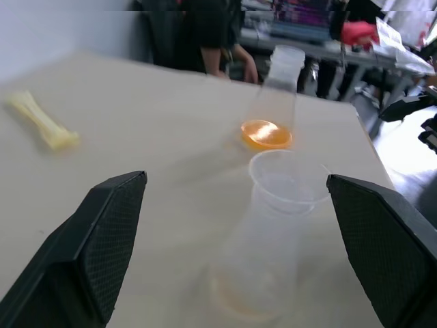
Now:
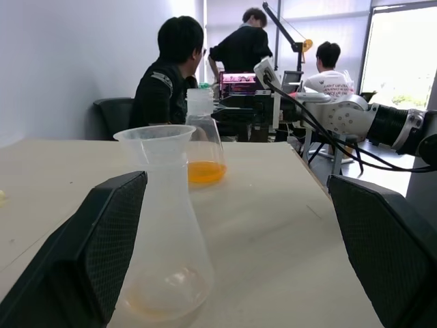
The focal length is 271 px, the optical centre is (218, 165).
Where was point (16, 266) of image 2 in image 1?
hidden
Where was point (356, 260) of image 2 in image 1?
on the gripper
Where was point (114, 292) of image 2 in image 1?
on the gripper
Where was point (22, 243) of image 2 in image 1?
hidden
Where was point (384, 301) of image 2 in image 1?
on the gripper
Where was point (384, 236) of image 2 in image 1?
on the gripper
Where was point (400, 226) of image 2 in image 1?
on the gripper
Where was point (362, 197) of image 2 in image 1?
on the gripper
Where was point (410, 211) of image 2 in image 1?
on the gripper
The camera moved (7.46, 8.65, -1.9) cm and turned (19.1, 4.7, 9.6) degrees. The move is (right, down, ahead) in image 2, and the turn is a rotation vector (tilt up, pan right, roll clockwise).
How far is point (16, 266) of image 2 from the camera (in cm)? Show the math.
In image 1: hidden, so can't triangulate
Depth ≈ 28.4 cm
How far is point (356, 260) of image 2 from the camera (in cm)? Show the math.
In image 1: it moves with the camera, so can't triangulate
Depth ≈ 8.1 cm
